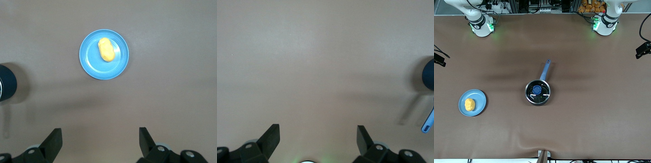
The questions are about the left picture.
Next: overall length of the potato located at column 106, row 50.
around 3.7 inches
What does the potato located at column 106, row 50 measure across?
around 2.1 inches
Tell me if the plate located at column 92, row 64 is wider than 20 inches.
no
